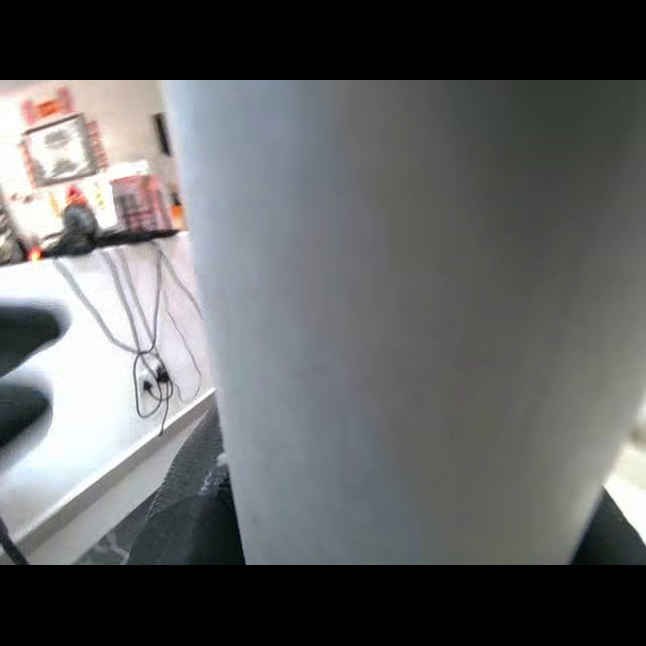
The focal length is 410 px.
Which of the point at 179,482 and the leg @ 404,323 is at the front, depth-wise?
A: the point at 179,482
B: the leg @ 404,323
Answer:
B: the leg @ 404,323
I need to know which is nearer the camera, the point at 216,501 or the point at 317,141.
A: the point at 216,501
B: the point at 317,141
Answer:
B: the point at 317,141
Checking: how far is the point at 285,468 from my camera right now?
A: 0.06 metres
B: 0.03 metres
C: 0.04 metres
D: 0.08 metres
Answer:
A: 0.06 metres
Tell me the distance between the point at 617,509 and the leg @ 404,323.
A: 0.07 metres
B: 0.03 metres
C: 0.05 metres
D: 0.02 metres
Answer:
C: 0.05 metres
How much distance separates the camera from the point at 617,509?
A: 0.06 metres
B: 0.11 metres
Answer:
A: 0.06 metres
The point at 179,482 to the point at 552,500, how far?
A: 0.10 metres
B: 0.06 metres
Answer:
B: 0.06 metres
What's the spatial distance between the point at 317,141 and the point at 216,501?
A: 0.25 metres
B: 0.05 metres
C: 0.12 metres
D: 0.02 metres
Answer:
B: 0.05 metres
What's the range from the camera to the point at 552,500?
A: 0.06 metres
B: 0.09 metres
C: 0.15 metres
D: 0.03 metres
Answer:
A: 0.06 metres
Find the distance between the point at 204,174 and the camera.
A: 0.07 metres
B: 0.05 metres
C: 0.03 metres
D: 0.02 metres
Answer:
B: 0.05 metres
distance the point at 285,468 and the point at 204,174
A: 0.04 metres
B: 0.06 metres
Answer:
A: 0.04 metres
